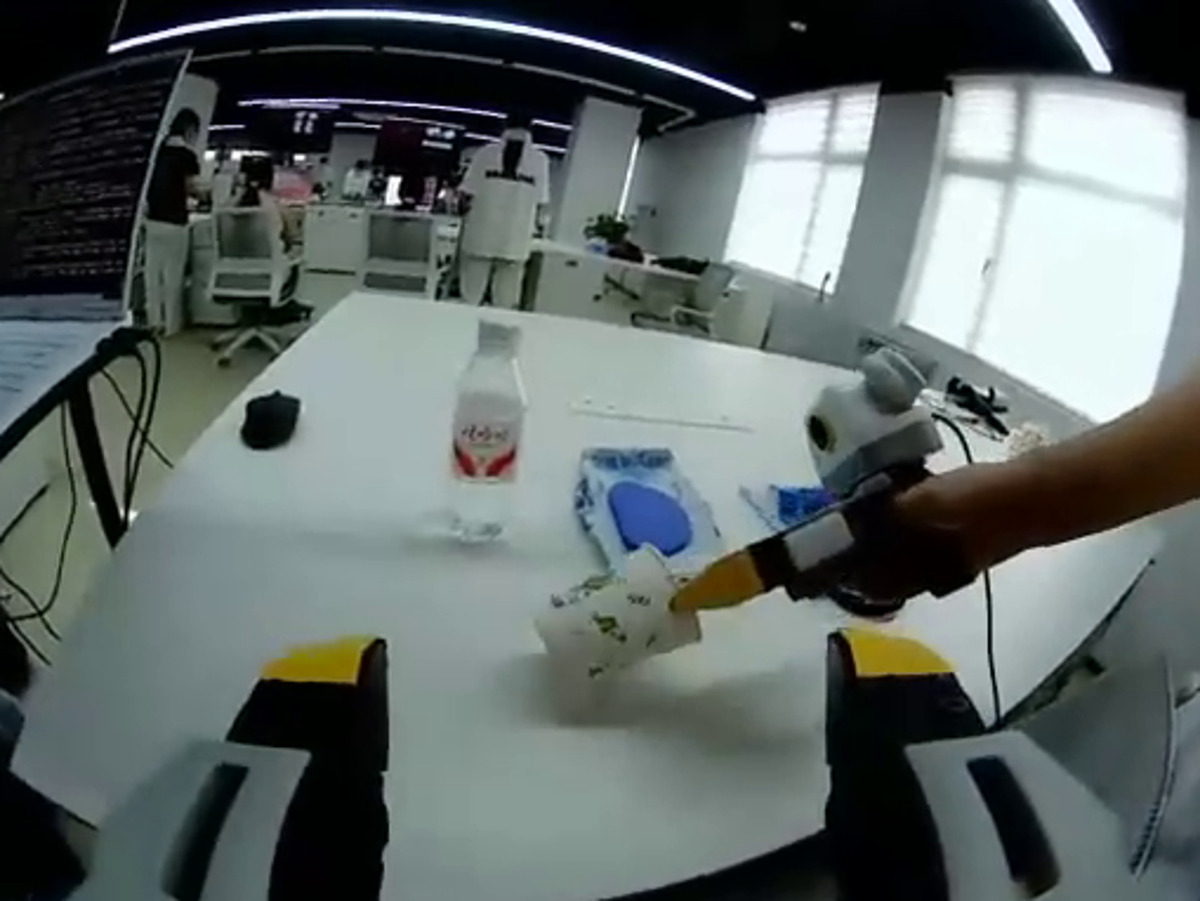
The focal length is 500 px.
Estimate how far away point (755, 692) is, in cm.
29.3
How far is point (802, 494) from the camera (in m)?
0.53
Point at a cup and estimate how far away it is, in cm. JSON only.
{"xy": [604, 626], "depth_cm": 26.5}
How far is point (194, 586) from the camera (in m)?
0.24
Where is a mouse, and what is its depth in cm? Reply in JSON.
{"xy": [269, 425], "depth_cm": 42.4}
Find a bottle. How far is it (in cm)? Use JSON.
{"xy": [489, 397], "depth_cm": 33.6}
